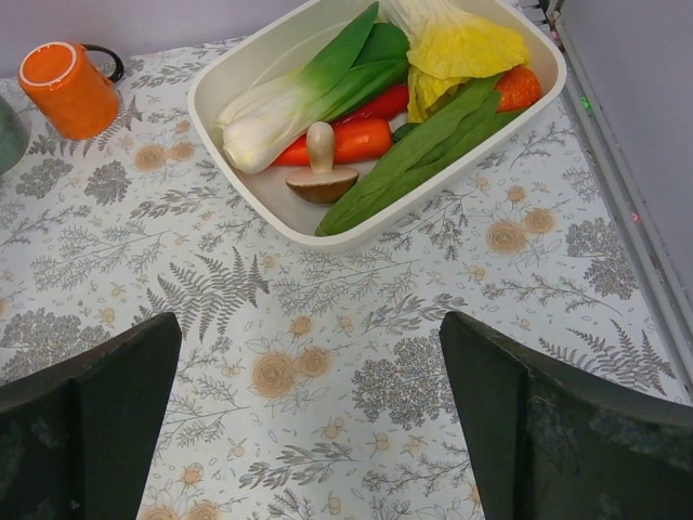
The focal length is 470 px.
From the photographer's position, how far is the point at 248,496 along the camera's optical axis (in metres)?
0.415

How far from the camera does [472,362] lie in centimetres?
12.5

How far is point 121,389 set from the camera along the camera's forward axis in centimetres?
10.2

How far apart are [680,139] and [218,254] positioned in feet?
1.574

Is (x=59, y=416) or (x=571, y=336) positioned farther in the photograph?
(x=571, y=336)

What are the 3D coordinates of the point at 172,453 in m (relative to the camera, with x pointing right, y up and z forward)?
(-0.166, -0.184, 0.431)

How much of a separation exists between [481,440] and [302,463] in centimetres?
34.5

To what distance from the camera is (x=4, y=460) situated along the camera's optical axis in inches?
2.49

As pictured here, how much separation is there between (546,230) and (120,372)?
48.7 centimetres

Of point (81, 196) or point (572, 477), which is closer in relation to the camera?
point (572, 477)

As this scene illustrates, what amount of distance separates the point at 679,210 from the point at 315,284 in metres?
0.370

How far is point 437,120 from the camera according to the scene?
0.485 m

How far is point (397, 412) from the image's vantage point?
0.442m

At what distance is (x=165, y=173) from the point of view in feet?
1.823

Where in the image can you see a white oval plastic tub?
[280,217]

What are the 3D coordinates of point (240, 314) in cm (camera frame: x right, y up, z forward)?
(-11.1, -5.7, 48.3)

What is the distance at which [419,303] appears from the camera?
1.583 feet

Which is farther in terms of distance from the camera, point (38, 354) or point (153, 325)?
point (38, 354)
